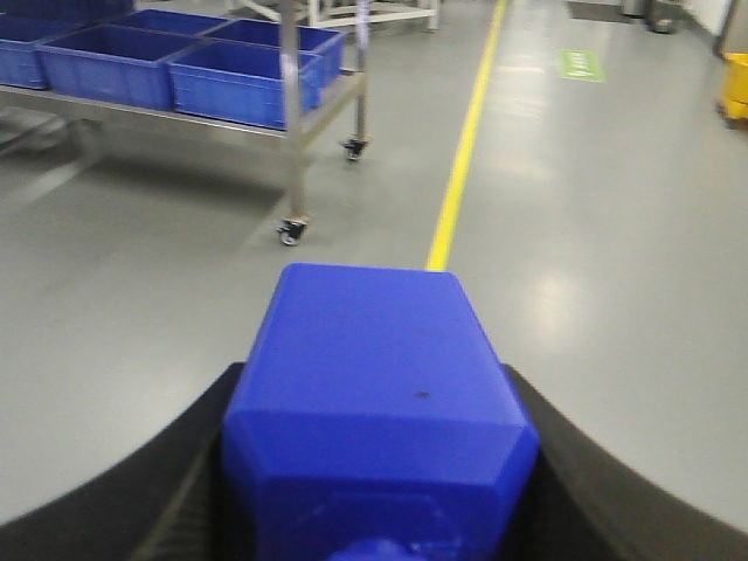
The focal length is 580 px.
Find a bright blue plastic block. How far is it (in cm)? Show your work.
Position in the image: (378, 426)
Edge pixels: (228, 412), (524, 412)
Size in pixels = 524 - 228 = 296 px
True size ≈ 4.5 cm
Distance = focal length * true size / size in pixels = 580 * 4.5 / 296 = 8.8 cm
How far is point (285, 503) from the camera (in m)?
0.079
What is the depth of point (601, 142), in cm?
287.0
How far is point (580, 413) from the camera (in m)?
1.421
